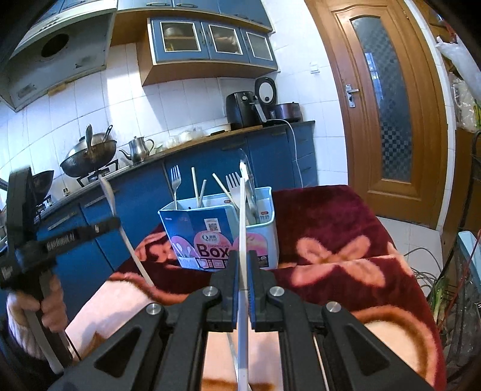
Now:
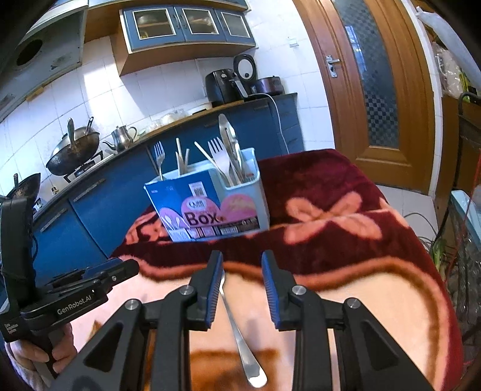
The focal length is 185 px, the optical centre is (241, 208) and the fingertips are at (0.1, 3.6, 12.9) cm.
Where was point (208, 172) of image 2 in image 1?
[224, 209]
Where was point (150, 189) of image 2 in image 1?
[164, 216]
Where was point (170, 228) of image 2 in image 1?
[180, 255]
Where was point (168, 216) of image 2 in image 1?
[179, 244]
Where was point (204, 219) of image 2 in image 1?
[215, 252]
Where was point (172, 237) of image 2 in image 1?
[181, 263]
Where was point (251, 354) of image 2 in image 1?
[247, 384]
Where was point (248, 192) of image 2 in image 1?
[261, 231]
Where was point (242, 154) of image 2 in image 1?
[259, 192]
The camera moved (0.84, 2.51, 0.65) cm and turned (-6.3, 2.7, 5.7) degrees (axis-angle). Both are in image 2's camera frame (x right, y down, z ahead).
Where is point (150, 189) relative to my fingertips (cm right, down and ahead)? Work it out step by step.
Match in image 1: (164, 216)
Lens distortion: too large to triangulate
Depth: about 27.1 cm
Right of the camera: about -14.6 cm
Down from the camera: about -3.0 cm
From the fingertips = (right, down, depth) - fingertips = (-14.6, -3.0, 27.1) - (0.1, 3.6, 12.9) = (-14.7, -6.6, 14.2) cm
Would the fingertips close on that exact spot? no
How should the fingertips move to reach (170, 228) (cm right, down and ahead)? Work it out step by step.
Match in image 1: (180, 255)
Lens distortion: too large to triangulate
Depth: about 31.0 cm
Right of the camera: about -12.5 cm
Down from the camera: about 3.4 cm
From the fingertips = (right, down, depth) - fingertips = (-12.5, 3.4, 31.0) - (0.1, 3.6, 12.9) = (-12.6, -0.2, 18.1) cm
Would the fingertips close on that exact spot? no
